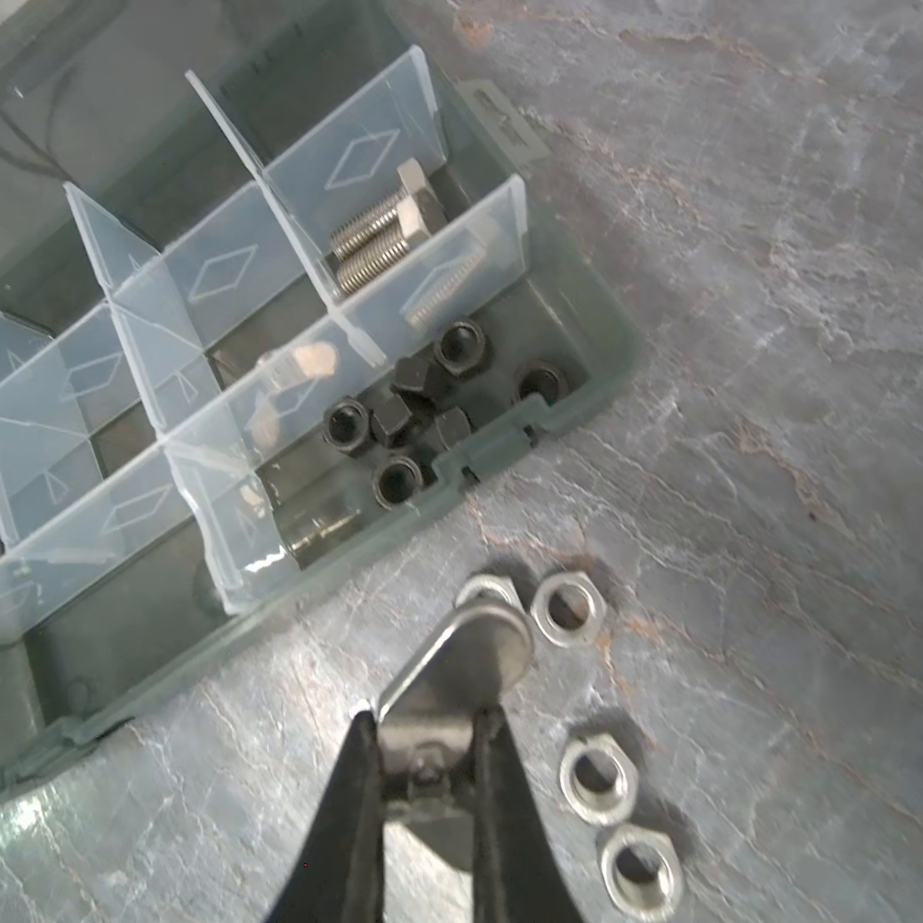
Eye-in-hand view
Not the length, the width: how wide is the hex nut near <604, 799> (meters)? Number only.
0.024
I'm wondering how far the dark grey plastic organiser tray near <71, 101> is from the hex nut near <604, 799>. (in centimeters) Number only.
43.5
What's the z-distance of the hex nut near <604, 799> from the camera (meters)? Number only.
0.171
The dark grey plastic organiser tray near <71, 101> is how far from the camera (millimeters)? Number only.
317
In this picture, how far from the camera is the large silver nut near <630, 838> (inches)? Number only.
6.4
